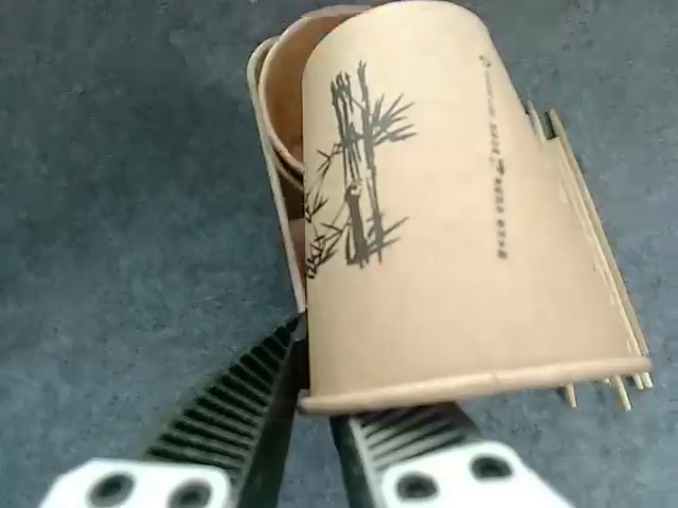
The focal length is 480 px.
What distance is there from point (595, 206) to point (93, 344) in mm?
370

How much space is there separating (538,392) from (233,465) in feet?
0.976

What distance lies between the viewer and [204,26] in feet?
1.234

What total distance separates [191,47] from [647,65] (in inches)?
14.54

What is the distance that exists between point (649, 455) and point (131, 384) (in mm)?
351

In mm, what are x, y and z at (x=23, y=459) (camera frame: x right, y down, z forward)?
(-199, 129, 300)

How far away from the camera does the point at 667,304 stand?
348 millimetres

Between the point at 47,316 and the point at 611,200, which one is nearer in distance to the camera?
the point at 47,316

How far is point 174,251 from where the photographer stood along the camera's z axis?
1.095ft

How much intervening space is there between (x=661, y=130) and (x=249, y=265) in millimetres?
339

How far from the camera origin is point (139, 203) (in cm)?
34.0

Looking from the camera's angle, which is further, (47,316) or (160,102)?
(160,102)

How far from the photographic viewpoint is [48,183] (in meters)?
0.339

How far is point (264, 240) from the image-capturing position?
1.115ft

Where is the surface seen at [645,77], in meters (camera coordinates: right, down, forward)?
(0.250, -0.145, 0.390)

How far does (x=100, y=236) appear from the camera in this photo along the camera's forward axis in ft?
1.092

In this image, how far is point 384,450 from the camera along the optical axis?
0.267 feet

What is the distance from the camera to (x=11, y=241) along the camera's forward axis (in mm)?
329

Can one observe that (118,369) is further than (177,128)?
No

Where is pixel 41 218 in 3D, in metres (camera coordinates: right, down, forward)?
(-0.206, -0.026, 0.333)

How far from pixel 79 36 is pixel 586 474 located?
0.484m
